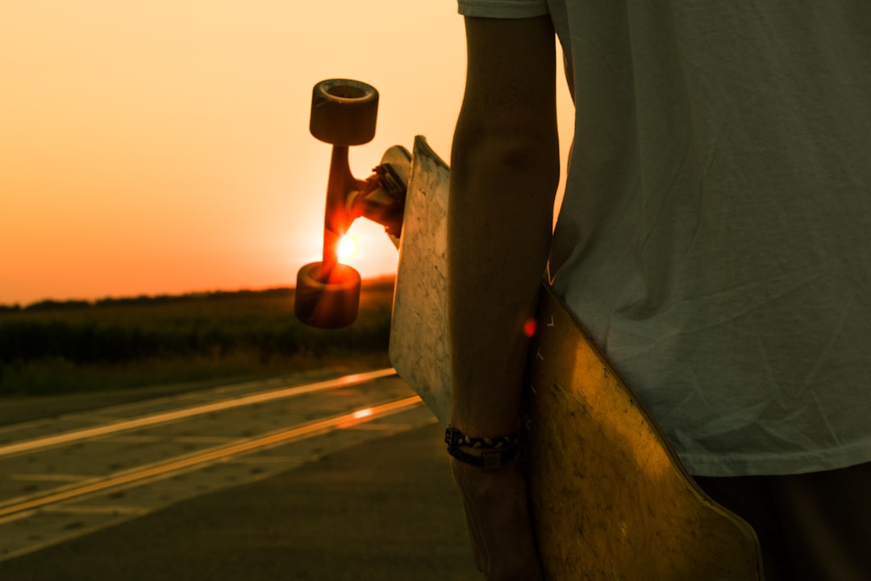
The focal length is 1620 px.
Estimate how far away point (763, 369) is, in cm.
121.7
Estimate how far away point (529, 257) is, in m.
1.296
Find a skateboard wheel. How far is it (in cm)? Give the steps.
Location: (327, 295)
Edges: (294, 296), (359, 294)
Size in pixels = √((359 − 294)² + (296 − 294)²) = 65 px
Real size ≈ 6.3 cm
Depth = focal length × real size / size in pixels = 1620 × 6.3 / 65 = 157.0 cm
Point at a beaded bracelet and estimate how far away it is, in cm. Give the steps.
Location: (477, 442)
Edges: (444, 437), (516, 442)
Size in pixels = √((516 − 444)² + (442 − 437)²) = 72 px
Real size ≈ 5.9 cm
Depth = focal length × real size / size in pixels = 1620 × 5.9 / 72 = 132.8 cm
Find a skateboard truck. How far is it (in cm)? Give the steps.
Location: (347, 199)
Edges: (332, 327), (361, 83)
Size in pixels = √((361 − 332)² + (327 − 83)²) = 246 px
Real size ≈ 23.9 cm
Depth = focal length × real size / size in pixels = 1620 × 23.9 / 246 = 157.4 cm
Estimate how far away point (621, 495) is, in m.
1.246
